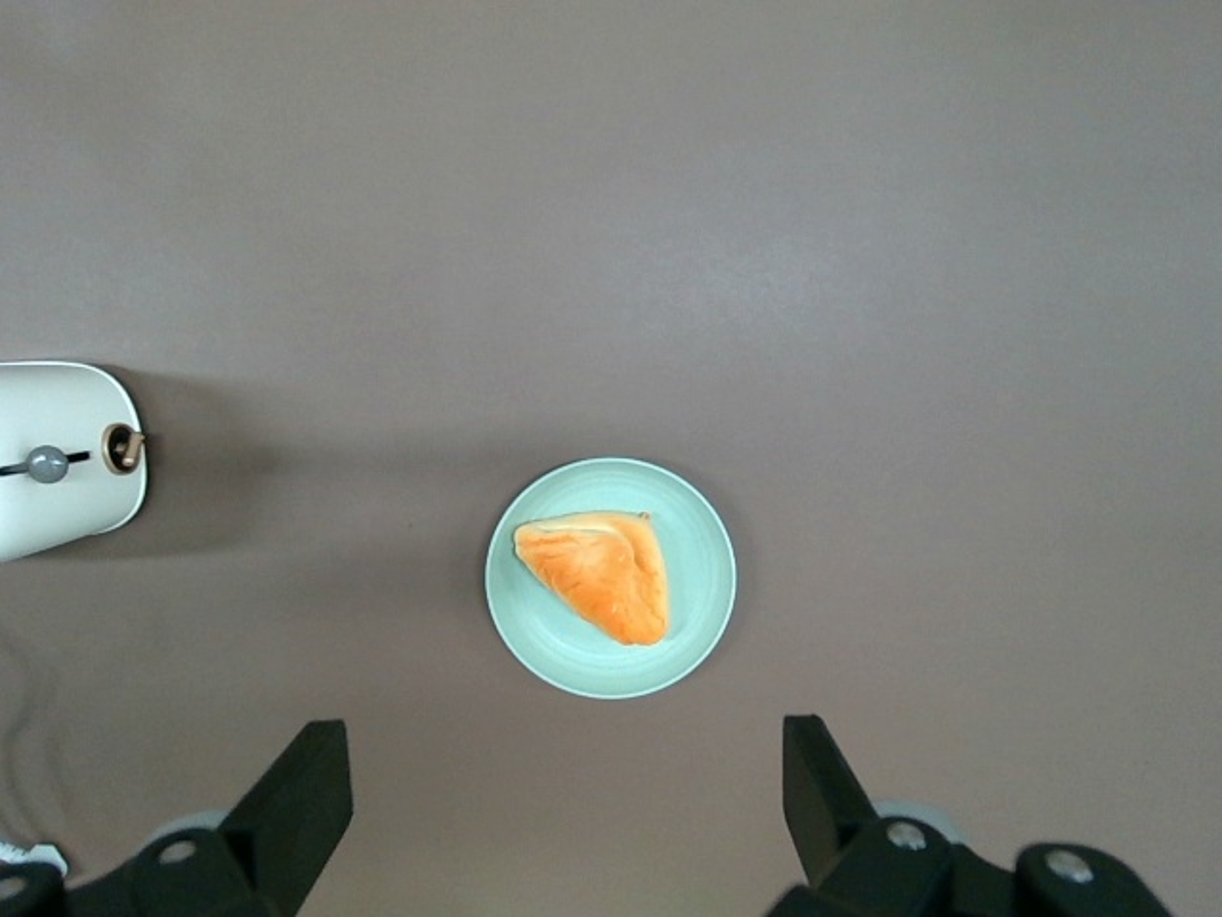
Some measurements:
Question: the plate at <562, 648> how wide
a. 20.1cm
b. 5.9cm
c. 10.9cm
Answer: a

